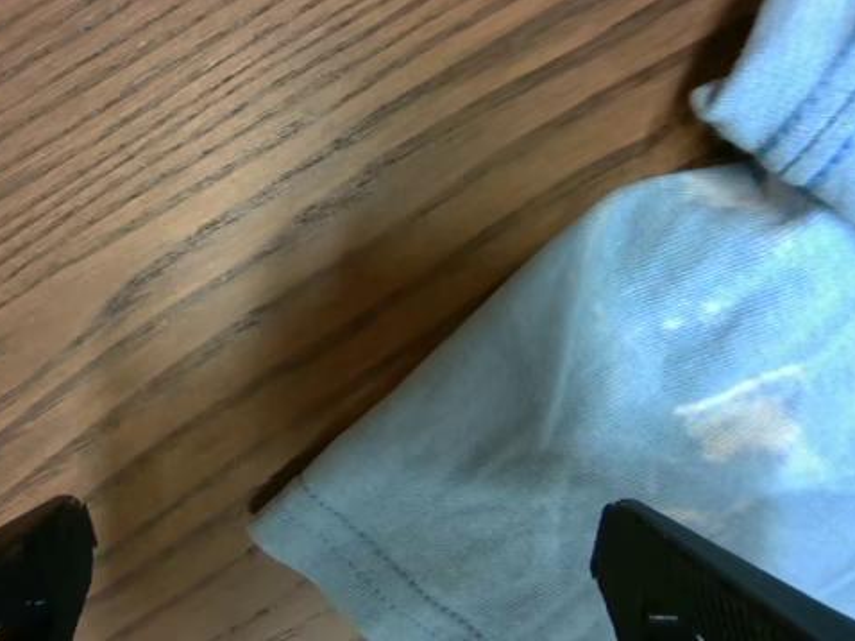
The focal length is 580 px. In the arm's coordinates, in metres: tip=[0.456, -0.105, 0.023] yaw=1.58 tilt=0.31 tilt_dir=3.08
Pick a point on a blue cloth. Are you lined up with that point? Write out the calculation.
Blue cloth: pixel (680, 371)
Going straight down, the gripper lands at: (340, 469)
Gap right in the image ≈ 0.067 m
Gap up in the image ≈ 0.021 m
Image right, in the arm's axes = (cos(yaw), sin(yaw)) = (cos(1.58), sin(1.58)) = (-0.009, 1.000)
Image up, in the arm's axes = (-sin(yaw), cos(yaw)) = (-1.000, -0.009)
Move = gap right × image right + gap up × image up = 0.067 × (-0.009, 1.000) + 0.021 × (-1.000, -0.009) = (-0.022, 0.067) m
Goal = tip + move = (0.456, -0.105) + (-0.022, 0.067) = (0.434, -0.038) m
Length of the move = √((-0.022)² + 0.067²) = 0.071 m
Lined up (within 0.02 m)? 0.071 ≥ 0.02, so no
